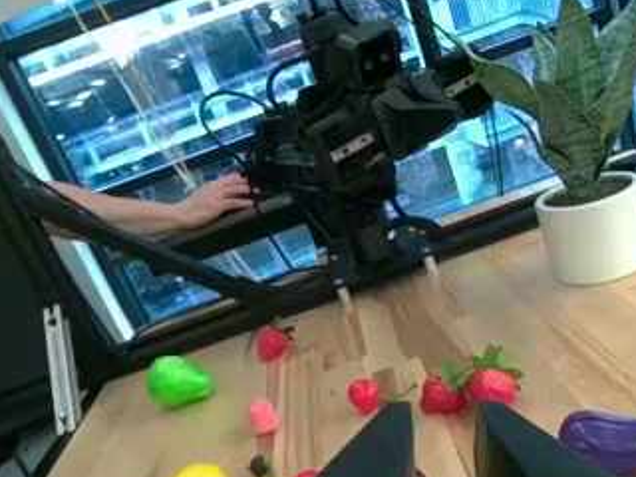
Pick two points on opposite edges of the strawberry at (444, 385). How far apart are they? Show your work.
Physical size ≈ 4.1 cm
Opposite edges: (441, 412), (448, 359)
Size in pixels = √((448 − 441)² + (412 − 359)²) = 53 px
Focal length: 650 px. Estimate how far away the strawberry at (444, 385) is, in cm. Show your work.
Depth = focal length × physical size / size in pixels = 650 × 4.1 / 53 = 50.3 cm
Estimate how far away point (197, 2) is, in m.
3.188
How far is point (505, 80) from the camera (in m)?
0.576
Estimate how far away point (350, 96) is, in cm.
60.1
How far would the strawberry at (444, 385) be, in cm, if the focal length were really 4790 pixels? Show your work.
Depth = focal length × physical size / size in pixels = 4790 × 4.1 / 53 = 370.5 cm
